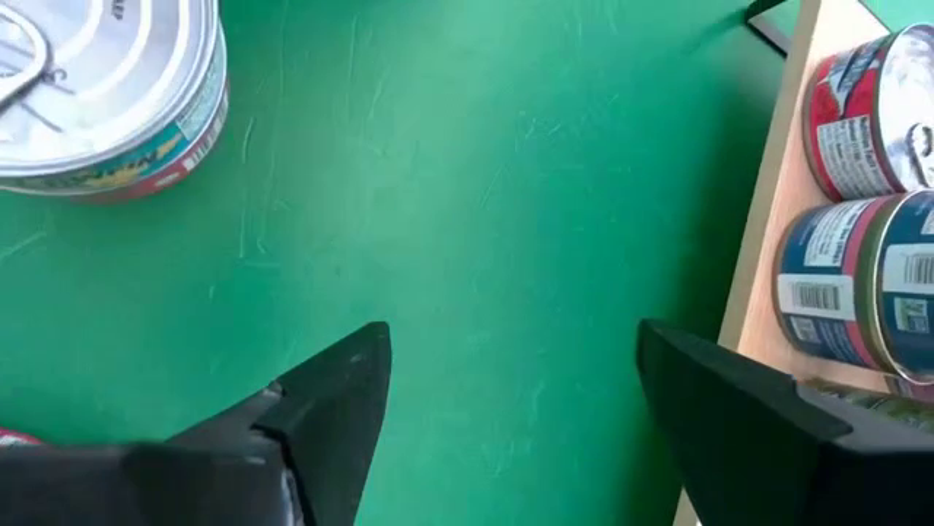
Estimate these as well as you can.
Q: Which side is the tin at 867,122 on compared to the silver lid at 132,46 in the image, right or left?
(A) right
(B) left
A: (A) right
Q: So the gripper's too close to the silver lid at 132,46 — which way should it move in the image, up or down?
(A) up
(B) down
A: (B) down
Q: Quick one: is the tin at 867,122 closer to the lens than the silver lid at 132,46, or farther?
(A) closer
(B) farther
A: (B) farther
